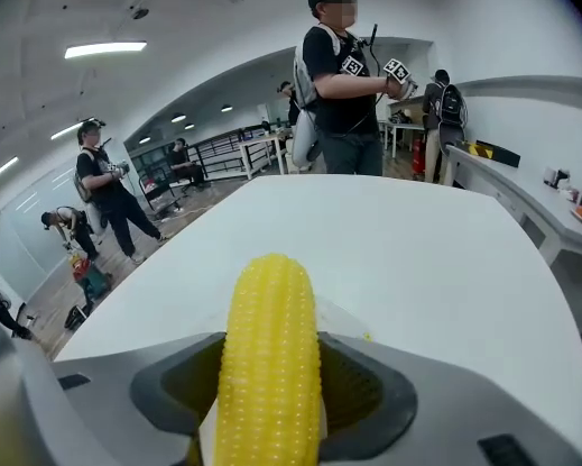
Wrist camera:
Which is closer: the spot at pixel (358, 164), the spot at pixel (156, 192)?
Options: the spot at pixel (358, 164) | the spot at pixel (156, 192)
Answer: the spot at pixel (358, 164)
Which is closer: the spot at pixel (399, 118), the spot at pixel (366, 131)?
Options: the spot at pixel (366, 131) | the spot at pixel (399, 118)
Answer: the spot at pixel (366, 131)
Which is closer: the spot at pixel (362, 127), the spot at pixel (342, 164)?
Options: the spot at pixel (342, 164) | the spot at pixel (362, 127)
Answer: the spot at pixel (362, 127)
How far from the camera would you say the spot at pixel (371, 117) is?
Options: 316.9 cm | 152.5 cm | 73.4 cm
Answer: 73.4 cm
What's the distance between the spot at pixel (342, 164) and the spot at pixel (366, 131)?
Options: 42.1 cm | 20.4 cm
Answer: 20.4 cm
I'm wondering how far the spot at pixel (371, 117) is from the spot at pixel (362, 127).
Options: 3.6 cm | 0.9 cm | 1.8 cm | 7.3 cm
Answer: 7.3 cm
